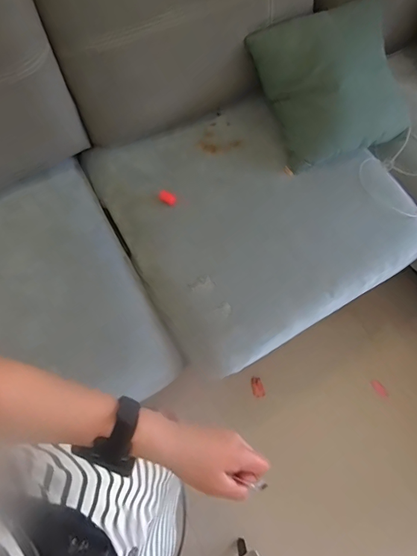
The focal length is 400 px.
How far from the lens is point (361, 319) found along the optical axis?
1.514 meters

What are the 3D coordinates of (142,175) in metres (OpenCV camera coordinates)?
(-0.179, -0.278, 1.081)

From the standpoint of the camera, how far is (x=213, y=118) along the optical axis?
1.130 meters

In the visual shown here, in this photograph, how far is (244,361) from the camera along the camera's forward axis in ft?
3.167

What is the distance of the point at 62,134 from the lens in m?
1.007

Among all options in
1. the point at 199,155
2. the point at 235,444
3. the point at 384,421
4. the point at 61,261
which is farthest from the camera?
the point at 384,421

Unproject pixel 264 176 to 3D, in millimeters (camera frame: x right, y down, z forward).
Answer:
(147, -266, 1039)

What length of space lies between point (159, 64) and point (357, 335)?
3.738 ft

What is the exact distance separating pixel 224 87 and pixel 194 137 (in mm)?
152

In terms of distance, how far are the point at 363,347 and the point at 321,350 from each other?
0.153 meters

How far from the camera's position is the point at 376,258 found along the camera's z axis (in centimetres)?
96.6

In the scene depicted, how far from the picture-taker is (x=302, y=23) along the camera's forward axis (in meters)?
0.998

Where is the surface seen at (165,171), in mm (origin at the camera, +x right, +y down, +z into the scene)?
(-116, -287, 1069)

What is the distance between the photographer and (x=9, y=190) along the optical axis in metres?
1.055

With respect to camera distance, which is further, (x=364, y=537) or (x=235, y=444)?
(x=364, y=537)

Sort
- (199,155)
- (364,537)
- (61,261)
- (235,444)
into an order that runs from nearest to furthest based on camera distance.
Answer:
1. (235,444)
2. (61,261)
3. (199,155)
4. (364,537)

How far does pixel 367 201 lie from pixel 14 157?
2.974 ft

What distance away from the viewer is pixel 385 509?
1247 millimetres

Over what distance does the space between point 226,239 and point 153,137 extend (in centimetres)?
40.2

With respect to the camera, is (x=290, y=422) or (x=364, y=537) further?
(x=290, y=422)

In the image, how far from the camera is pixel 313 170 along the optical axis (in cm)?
105.7

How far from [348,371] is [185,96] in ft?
3.615

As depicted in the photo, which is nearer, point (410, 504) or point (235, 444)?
point (235, 444)
